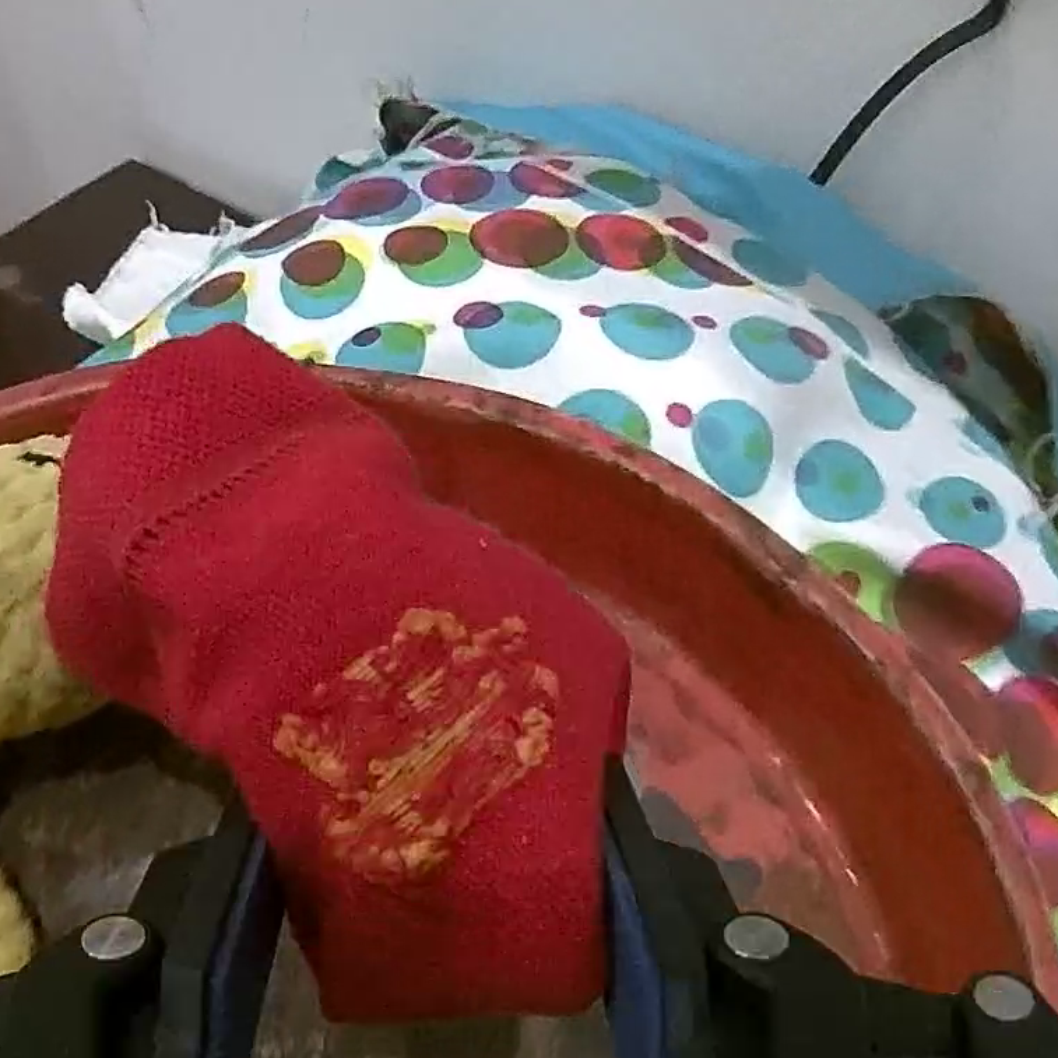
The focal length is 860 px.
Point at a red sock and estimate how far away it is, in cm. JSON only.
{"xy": [414, 700], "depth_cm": 9.6}
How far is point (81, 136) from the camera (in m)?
0.630
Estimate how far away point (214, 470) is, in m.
0.111
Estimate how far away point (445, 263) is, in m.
0.230
